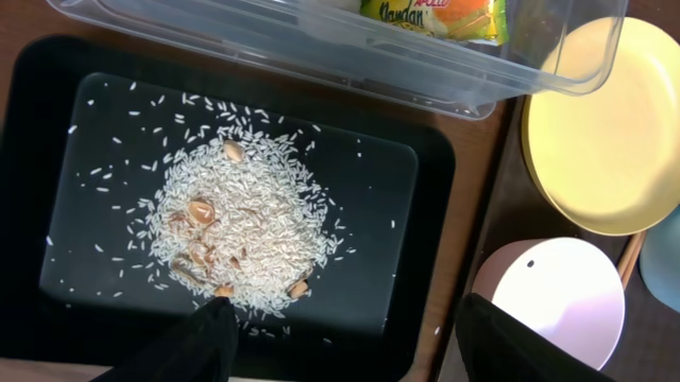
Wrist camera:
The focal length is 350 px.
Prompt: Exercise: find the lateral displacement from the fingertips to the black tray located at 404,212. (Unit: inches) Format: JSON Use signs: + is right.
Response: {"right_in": 2.0}

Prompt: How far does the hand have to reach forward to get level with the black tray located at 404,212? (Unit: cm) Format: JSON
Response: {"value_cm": 17.2}

